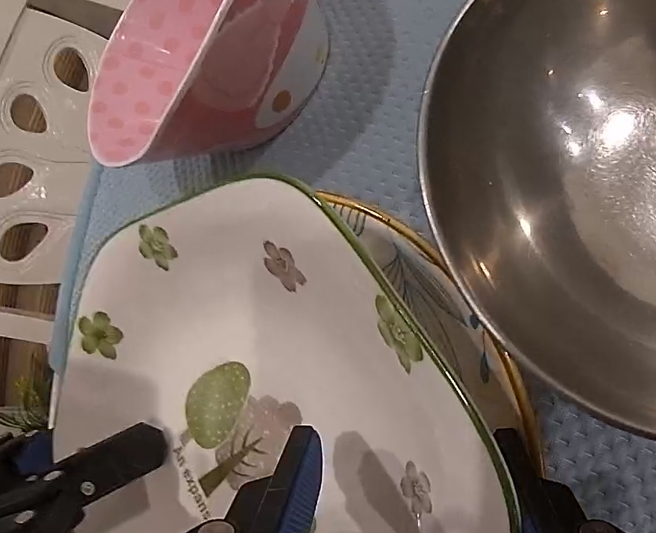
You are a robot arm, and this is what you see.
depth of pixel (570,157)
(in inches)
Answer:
That's 5.1 inches.
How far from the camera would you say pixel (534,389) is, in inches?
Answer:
Roughly 5.5 inches.
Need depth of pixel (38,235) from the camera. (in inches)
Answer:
Roughly 16.7 inches from the viewpoint.
